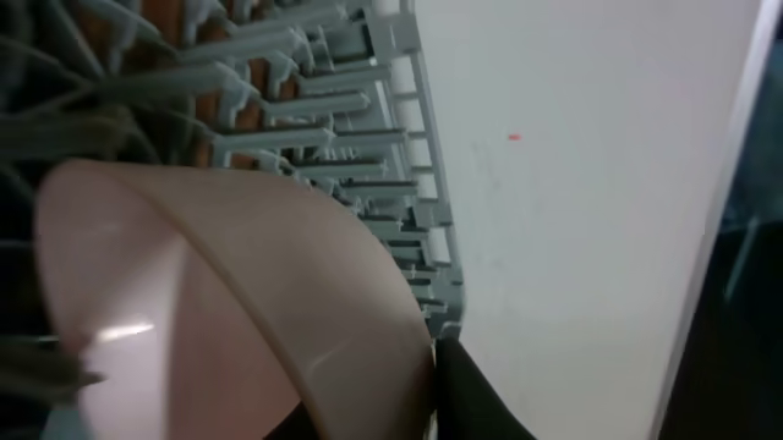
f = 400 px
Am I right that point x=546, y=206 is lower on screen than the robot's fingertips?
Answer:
no
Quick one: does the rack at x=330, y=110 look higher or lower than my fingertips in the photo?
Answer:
higher
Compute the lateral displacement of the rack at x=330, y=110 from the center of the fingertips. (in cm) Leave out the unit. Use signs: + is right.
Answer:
-4.5
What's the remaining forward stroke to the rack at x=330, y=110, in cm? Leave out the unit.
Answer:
21.7
